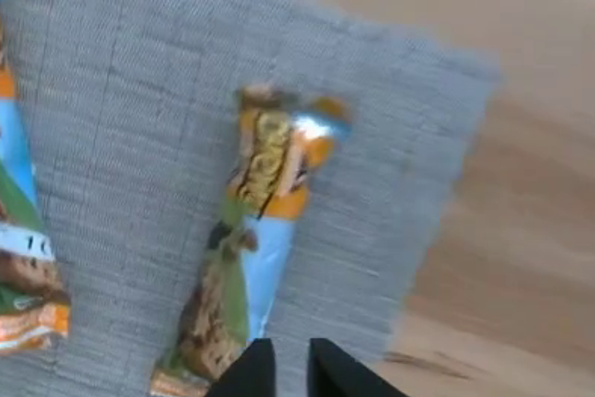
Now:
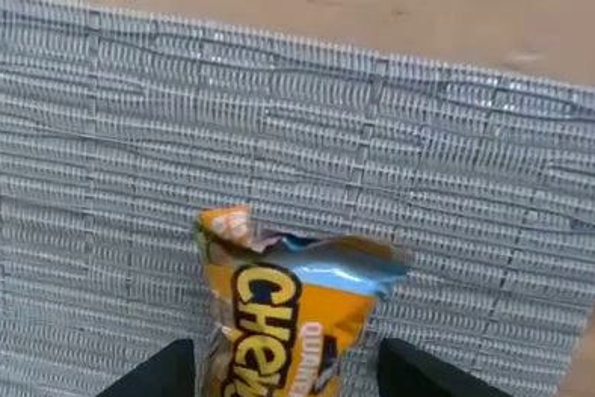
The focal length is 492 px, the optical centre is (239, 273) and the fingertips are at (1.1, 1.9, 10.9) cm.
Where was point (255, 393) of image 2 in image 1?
[259, 187]
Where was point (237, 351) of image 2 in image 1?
[251, 163]
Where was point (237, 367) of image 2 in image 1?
[250, 173]
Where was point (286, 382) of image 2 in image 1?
[278, 181]
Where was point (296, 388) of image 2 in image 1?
[283, 185]
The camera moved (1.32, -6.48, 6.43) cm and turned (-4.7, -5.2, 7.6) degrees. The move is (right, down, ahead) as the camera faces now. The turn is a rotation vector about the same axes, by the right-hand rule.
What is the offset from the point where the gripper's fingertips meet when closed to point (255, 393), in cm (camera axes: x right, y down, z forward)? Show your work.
Match in image 1: (259, 187)
Lens distortion: small
With the camera's turn undone = (259, 187) rotated by (4.7, 5.2, -7.6) degrees = (290, 139)
Shift in y = 139 - 393 = -254 px
Pixels from centre = 139 - 273 = -134 px
Depth = (focal length * move down - pixels from centre * move ahead) / shift = (492 * (-6.48) - (-134) * 6.43) / (-254) = (-3188.16 - (-861.62)) / (-254) = -2326.54 / (-254) = 9.2 cm
Right of the camera = (x - centre x) * depth / focal length = (255 - 239) * 9.2 / 492 = 0.3 cm
Down from the camera = (y - centre y) * depth / focal length = (393 - 273) * 9.2 / 492 = 2.2 cm
From the fingertips = (right, down, depth) - fingertips = (0.3, 2.2, 9.2) - (1.1, 1.9, 10.9) = (-0.8, 0.3, -1.7) cm
Between the fingers? yes
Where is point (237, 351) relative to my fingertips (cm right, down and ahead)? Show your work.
Match in image 1: (251, 163)
Lens distortion: small
With the camera's turn undone = (251, 163) rotated by (4.7, 5.2, -7.6) degrees = (279, 115)
Shift in y = 115 - 351 = -236 px
Pixels from centre = 115 - 273 = -158 px
Depth = (focal length * move down - pixels from centre * move ahead) / shift = (492 * (-6.48) - (-158) * 6.43) / (-236) = (-3188.16 - (-1015.94)) / (-236) = -2172.22 / (-236) = 9.2 cm
Right of the camera = (x - centre x) * depth / focal length = (237 - 239) * 9.2 / 492 = 0.0 cm
Down from the camera = (y - centre y) * depth / focal length = (351 - 273) * 9.2 / 492 = 1.5 cm
From the fingertips = (right, down, depth) - fingertips = (0.0, 1.5, 9.2) - (1.1, 1.9, 10.9) = (-1.1, -0.4, -1.7) cm
Between the fingers? yes
